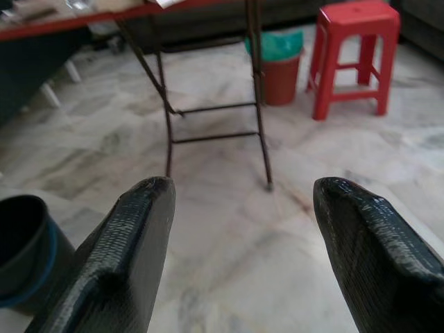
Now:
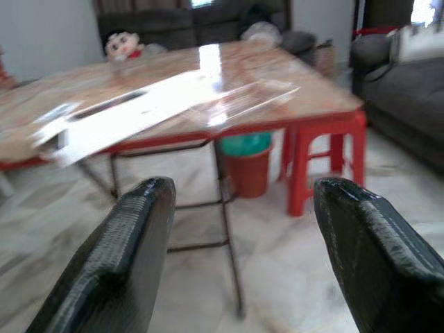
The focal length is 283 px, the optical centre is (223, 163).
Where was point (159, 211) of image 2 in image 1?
on the gripper
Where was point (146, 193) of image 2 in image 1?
on the gripper
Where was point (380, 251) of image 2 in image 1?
on the gripper
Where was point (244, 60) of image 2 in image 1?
out of view
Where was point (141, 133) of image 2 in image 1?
out of view
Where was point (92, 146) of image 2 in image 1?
out of view
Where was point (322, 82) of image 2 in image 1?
out of view
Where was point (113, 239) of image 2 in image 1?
on the gripper
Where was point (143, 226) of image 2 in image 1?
on the gripper
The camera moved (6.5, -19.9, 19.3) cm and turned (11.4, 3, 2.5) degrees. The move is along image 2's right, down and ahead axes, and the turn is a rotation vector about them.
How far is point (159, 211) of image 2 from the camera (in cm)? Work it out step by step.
Same point in image 1: it moves with the camera, so can't triangulate
Estimated depth ≈ 7.7 cm
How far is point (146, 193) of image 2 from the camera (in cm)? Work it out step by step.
Same point in image 1: it moves with the camera, so can't triangulate
Estimated depth ≈ 7.8 cm
